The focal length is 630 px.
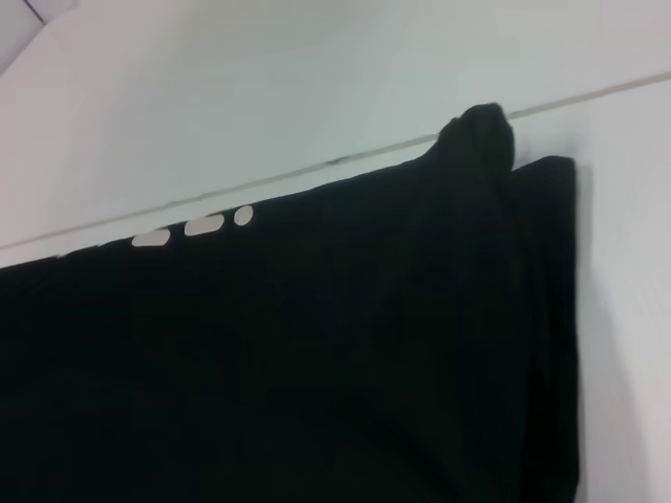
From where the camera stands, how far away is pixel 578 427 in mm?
235

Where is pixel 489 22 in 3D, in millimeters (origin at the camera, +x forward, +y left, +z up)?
(445, -102, 161)

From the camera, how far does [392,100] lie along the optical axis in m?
0.437

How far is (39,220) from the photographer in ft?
1.883

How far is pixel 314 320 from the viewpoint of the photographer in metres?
0.325

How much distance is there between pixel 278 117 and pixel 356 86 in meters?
0.068

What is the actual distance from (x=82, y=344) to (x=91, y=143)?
0.296 m

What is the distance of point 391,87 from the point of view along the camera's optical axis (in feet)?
1.472

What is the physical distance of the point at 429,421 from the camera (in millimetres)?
255

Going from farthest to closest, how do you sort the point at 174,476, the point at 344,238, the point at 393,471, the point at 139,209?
the point at 139,209
the point at 344,238
the point at 174,476
the point at 393,471

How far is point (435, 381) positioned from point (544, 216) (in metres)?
0.097

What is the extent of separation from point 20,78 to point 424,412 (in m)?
0.905

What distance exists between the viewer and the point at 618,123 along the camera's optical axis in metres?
0.325

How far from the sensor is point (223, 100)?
1.850 ft

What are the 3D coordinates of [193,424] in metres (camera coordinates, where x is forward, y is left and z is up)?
(0.318, 0.074, -0.086)

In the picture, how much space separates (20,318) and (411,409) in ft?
1.086

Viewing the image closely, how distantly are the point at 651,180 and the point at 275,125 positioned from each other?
0.935 ft

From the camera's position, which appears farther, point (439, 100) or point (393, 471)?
point (439, 100)

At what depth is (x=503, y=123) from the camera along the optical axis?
0.345 m

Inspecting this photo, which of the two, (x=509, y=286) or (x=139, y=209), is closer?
(x=509, y=286)

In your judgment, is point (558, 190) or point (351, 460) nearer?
point (351, 460)

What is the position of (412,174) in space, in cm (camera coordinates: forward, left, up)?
(36.0, -4.0, 4.5)

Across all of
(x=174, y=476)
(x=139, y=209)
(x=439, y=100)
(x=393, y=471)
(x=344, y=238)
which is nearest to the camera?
(x=393, y=471)
